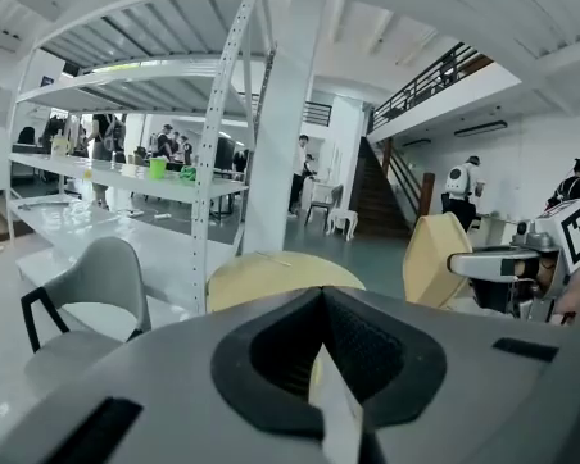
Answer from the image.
Could you tell me how far apart the spot at pixel <234, 26> and the table at pixel <267, 278> really are?
A. 0.555m B. 0.964m C. 0.319m

B.

Tell me the distance from the viewpoint to the table at pixel <267, 278>.
A. 0.788m B. 0.561m C. 0.399m

A.

When you look at this photo, can you tell me which of the two, the container at pixel <434, 254> or the spot at pixel <453, 137>, is positioned farther away from the camera that took it?
A. the container at pixel <434, 254> B. the spot at pixel <453, 137>

B.

Tell me how far into the scene the spot at pixel <380, 248> sits, measured from the camera.
A. 6.246m B. 2.869m

B.

